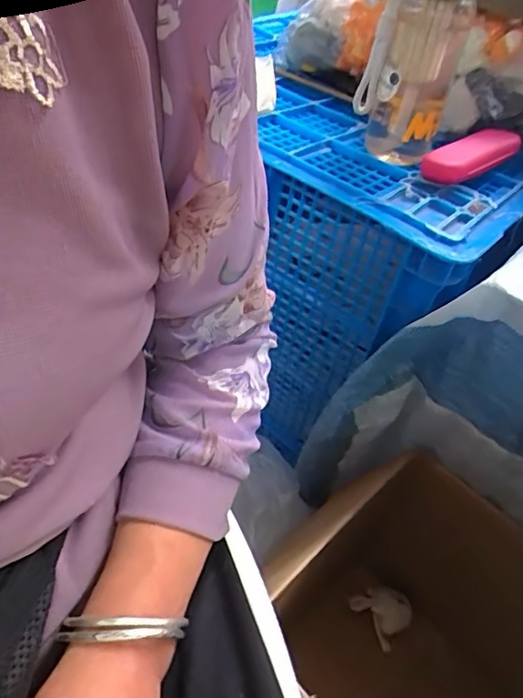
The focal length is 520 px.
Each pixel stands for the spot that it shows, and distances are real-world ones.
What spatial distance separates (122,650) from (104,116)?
24.5 centimetres

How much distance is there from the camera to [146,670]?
0.264 metres

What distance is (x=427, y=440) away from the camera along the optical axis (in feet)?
2.006

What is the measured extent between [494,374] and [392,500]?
9.81 inches

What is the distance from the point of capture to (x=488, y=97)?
1.929 ft

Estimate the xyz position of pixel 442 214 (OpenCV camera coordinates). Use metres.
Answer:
(0.180, -0.135, 0.527)

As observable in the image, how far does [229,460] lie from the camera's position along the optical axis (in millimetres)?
327

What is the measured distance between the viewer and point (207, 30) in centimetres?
19.9

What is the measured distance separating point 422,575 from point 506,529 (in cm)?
17.2

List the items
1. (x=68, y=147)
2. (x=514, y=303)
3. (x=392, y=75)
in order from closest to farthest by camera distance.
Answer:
(x=68, y=147) < (x=514, y=303) < (x=392, y=75)

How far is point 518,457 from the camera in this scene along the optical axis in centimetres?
53.2

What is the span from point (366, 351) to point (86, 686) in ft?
1.530

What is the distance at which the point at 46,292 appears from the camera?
0.195 metres

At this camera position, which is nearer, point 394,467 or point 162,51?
point 162,51

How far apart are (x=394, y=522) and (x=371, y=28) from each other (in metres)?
0.654

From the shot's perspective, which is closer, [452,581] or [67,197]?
[67,197]

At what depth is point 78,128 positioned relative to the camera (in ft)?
0.612

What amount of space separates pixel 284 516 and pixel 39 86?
1.886 ft

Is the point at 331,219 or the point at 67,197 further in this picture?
the point at 331,219

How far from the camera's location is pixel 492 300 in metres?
0.474

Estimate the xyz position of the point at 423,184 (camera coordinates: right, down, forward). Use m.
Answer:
(0.170, -0.174, 0.552)

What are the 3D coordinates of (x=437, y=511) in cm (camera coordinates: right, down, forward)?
(20.1, 18.5, 62.1)

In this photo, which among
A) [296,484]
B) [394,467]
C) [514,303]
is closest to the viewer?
[514,303]
